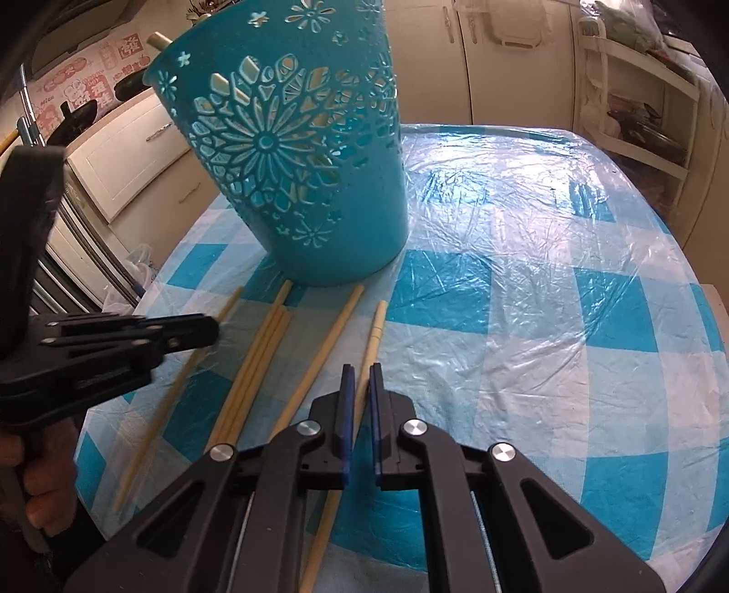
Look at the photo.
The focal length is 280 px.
Could you estimate how far the surface at 248,122 is from the camera?
A: 1.8 cm B: 3.9 cm C: 8.3 cm D: 0.8 cm
-> C
Compute the depth of the surface at 532,147 in camera coordinates.
A: 22.8 cm B: 33.6 cm C: 15.4 cm
-> A
The surface at 300,189: less than 20 cm from camera?
A: Yes B: No
-> A
The surface at 493,81 or the surface at 410,293, farther from camera?
A: the surface at 410,293 B: the surface at 493,81
-> B
